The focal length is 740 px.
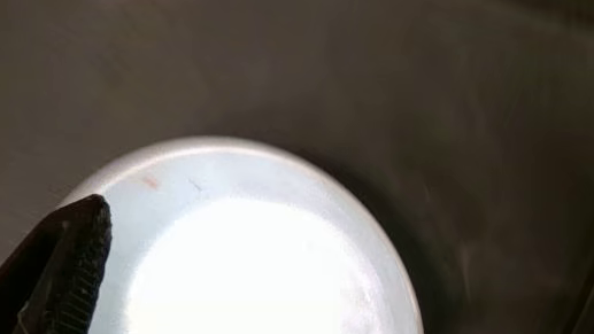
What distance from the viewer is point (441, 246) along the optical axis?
24.2 centimetres

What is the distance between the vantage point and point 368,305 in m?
0.241

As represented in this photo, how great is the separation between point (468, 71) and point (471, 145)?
0.081ft

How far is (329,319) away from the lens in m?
0.244

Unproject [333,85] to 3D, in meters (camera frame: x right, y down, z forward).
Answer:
(0.012, -0.027, 0.259)

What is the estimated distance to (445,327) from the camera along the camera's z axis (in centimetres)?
23.8

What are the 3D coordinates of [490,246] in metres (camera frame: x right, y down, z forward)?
(0.062, 0.026, 0.239)

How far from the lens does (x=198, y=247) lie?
25.7cm

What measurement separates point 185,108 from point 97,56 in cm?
4.1

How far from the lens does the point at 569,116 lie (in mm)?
241

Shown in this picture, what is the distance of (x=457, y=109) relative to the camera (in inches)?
9.80

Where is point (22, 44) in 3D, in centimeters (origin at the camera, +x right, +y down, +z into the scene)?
(-10.4, -4.5, 29.0)

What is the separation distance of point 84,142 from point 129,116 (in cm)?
2.0

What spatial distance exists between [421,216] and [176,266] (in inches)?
3.38

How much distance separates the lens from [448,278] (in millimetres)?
240

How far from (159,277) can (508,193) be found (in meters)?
0.122

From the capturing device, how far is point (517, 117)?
244mm

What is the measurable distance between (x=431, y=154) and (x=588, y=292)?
0.067 metres
